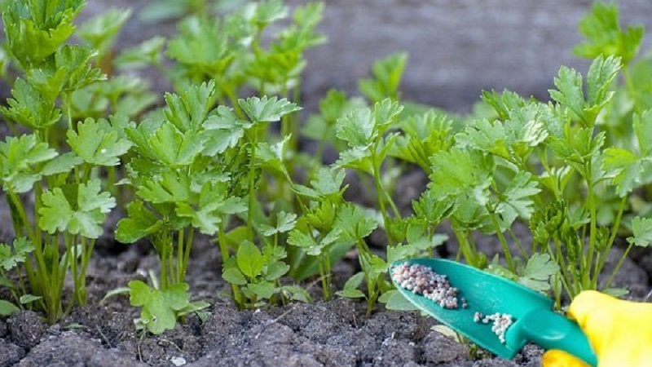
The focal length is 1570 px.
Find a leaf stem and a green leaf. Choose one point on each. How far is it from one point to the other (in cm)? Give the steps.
Leaf stem: pixel (252, 183), depth ≈ 98.7 cm
Green leaf: pixel (76, 210), depth ≈ 95.5 cm
Offset across the image ≈ 10.7 cm
Depth offset = 98.7 − 95.5 = 3.2 cm
Straight-line distance = √(offset across the image² + depth offset²) = √(10.7² + 3.2²) = 11.2 cm
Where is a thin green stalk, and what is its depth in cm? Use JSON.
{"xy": [590, 240], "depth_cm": 97.3}
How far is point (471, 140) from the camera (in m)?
0.93
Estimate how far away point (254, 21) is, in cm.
117.6
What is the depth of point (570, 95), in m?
0.96
